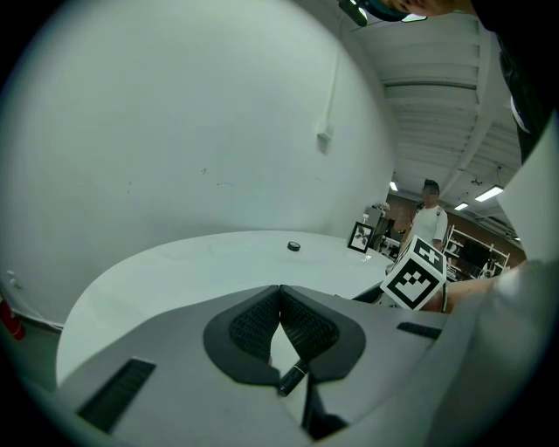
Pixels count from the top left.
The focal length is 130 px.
[request] please estimate depth for the small round dark pot at pixel (x=295, y=246)
[inches]
[reply] approximately 20.0 inches
[request] Estimate how far from the lens the spot at pixel (x=196, y=169) is. [inches]
[reply] approximately 15.5 inches
[request] Can you estimate how far the small round dark pot at pixel (x=295, y=246) is from the spot at pixel (x=261, y=149)? [inches]
[reply] approximately 16.5 inches
[request] depth of the spot at pixel (x=287, y=340)
[inches]
[reply] approximately 6.8 inches
[request] Compute the depth of the spot at pixel (x=276, y=122) in camera coordinates. [inches]
[reply] approximately 19.6 inches
[request] camera to the spot at pixel (x=382, y=168) longer than camera to the spot at pixel (x=180, y=272)?
[reply] yes
[request] what is distance of the spot at pixel (x=261, y=149) to the camera
[inches]
[reply] approximately 19.9 inches
[request] Is the spot at pixel (x=294, y=202) nearer than 70 inches to the camera or not?
[reply] yes
